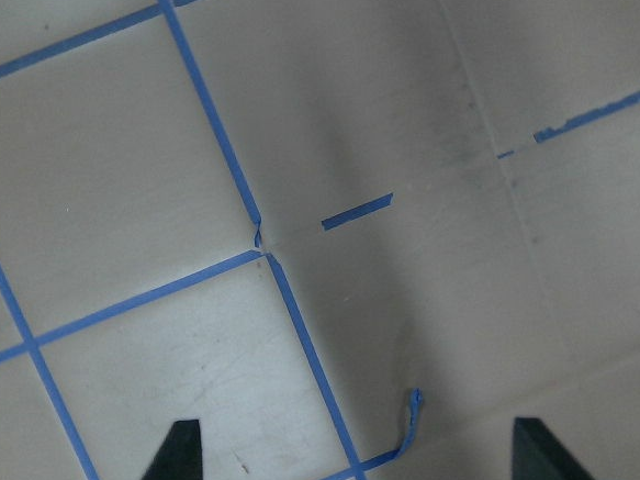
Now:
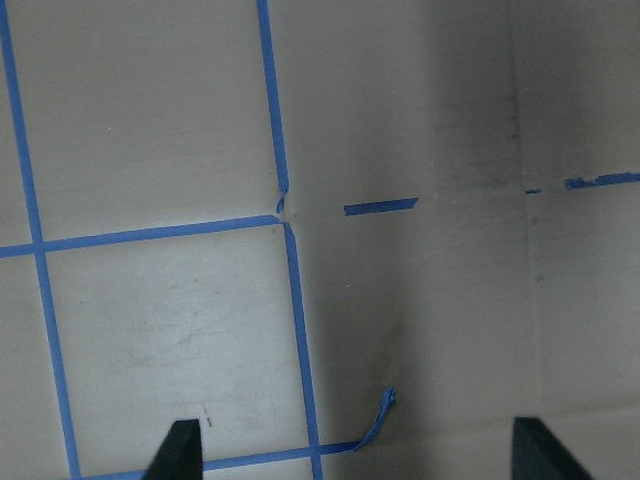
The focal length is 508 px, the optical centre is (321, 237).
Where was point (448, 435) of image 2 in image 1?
[486, 418]
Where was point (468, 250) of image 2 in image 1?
[456, 231]
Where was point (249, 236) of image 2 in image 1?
[235, 277]
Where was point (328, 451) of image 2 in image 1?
[371, 466]
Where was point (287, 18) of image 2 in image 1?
[212, 50]
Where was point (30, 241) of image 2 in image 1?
[20, 340]
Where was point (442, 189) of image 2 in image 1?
[414, 177]
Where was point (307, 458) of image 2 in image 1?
[352, 479]
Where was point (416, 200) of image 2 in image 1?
[391, 195]
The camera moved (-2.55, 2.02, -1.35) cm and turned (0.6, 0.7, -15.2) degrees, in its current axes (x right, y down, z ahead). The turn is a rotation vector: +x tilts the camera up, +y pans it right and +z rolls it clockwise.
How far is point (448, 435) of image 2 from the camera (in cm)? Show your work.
Same point in image 1: (486, 418)
Lens distortion: small
Without the rotation = (486, 418) rotated by (-0.6, -0.7, 15.2) degrees = (426, 460)
Disparity in y = 460 − 435 = 25 px
Pixels from centre = 460 − 237 = 223 px
Depth = (focal length × move down − pixels from centre × move ahead) / disparity = (508 × 2.02 − 223 × (-1.35)) / 25 = (1026.16 − (-301.05)) / 25 = 1327.21 / 25 = 53.1 cm
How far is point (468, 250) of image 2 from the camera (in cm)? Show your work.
Same point in image 1: (456, 231)
Lens distortion: small
Without the rotation = (456, 231) rotated by (-0.6, -0.7, 15.2) degrees = (446, 271)
Disparity in x = 446 − 468 = -22 px
Pixels from centre = 446 − 321 = 125 px
Depth = (focal length × move right − pixels from centre × move ahead) / disparity = (508 × (-2.55) − 125 × (-1.35)) / (-22) = (-1295.4 − (-168.75)) / (-22) = -1126.65 / (-22) = 51.2 cm
